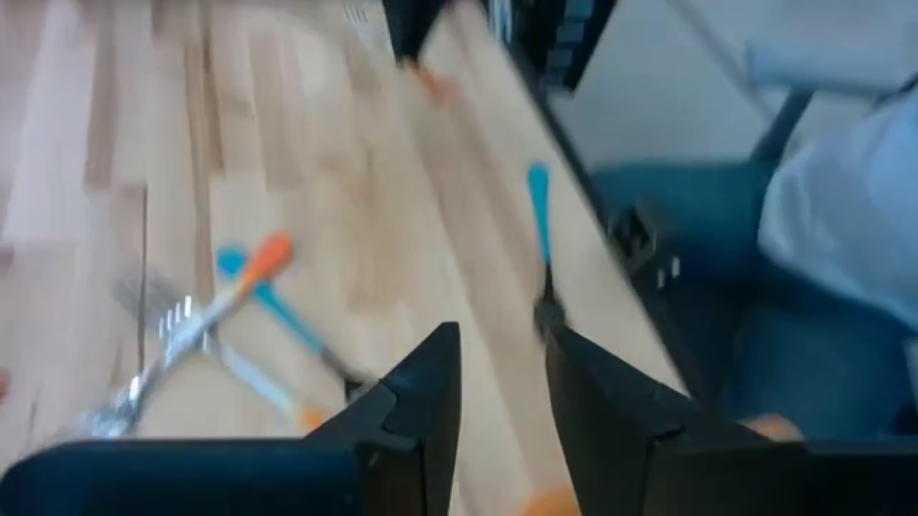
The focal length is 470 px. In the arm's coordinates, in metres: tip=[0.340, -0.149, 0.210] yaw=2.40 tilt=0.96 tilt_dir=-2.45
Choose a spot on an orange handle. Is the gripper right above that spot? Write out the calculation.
Orange handle: at (273, 257)
Going straight down, the gripper lands at: (416, 489)
Offset right in the picture ≈ -0.116 m
Offset up in the picture ≈ 0.152 m
Picture right, in the arm's axes = (cos(yaw), sin(yaw)) = (cos(2.40), sin(2.40)) = (-0.737, 0.675)
Picture up, in the arm's axes = (-sin(yaw), cos(yaw)) = (-0.675, -0.737)
Move = offset right · picture right + offset up · picture up = -0.116 · (-0.737, 0.675) + 0.152 · (-0.675, -0.737) = (-0.017, -0.190) m
Goal = tip + move = (0.340, -0.149) + (-0.017, -0.190) = (0.323, -0.339) m
Distance to move = √((-0.017)² + (-0.190)²) = 0.191 m
Lined up (within 0.02 m)? 0.191 ≥ 0.02, so no
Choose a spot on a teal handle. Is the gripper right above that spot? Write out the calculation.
Teal handle: at (231, 255)
Going straight down, the gripper lands at: (416, 489)
Offset right in the picture ≈ -0.146 m
Offset up in the picture ≈ 0.152 m
Picture right, in the arm's axes = (cos(yaw), sin(yaw)) = (cos(2.40), sin(2.40)) = (-0.737, 0.675)
Picture up, in the arm's axes = (-sin(yaw), cos(yaw)) = (-0.675, -0.737)
Move = offset right · picture right + offset up · picture up = -0.146 · (-0.737, 0.675) + 0.152 · (-0.675, -0.737) = (0.005, -0.211) m
Goal = tip + move = (0.340, -0.149) + (0.005, -0.211) = (0.345, -0.360) m
Distance to move = √(0.005² + (-0.211)²) = 0.211 m
Lined up (within 0.02 m)? 0.211 ≥ 0.02, so no
